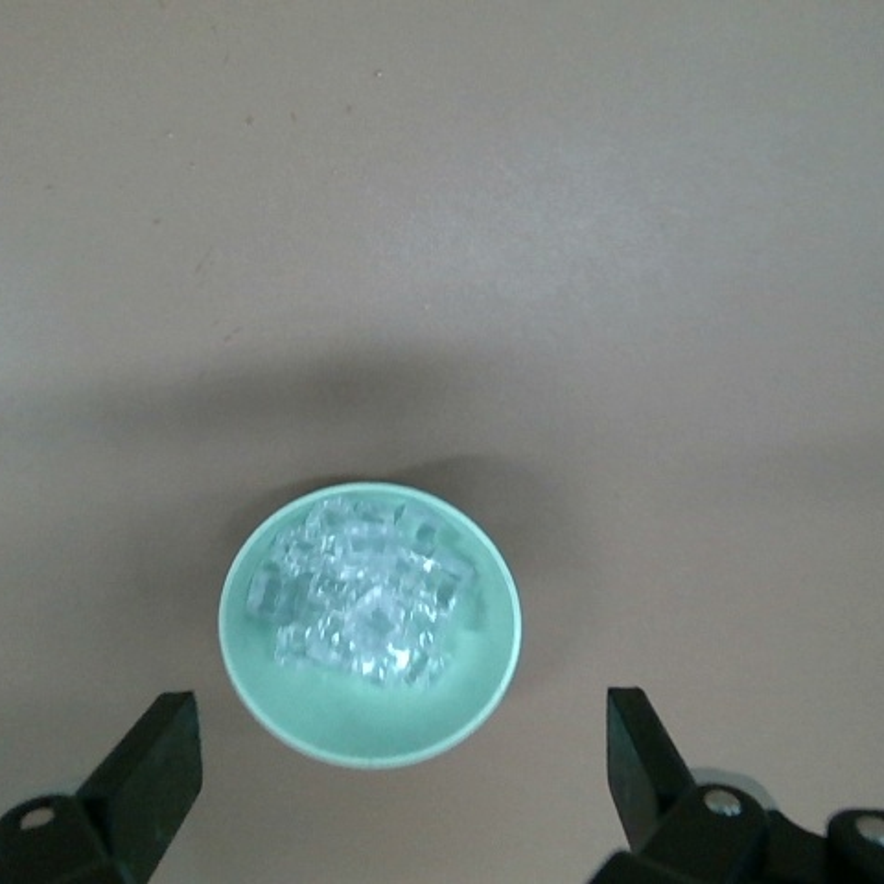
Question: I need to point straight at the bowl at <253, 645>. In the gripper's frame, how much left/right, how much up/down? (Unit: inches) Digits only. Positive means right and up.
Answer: (-3.2, -2.2)

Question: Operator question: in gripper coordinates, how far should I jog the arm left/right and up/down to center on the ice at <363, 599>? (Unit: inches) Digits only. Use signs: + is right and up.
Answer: (-1.1, -1.4)

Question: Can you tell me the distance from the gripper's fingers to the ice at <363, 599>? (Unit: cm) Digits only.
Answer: 18.1

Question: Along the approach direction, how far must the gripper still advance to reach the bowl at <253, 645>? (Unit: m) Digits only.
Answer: 0.170

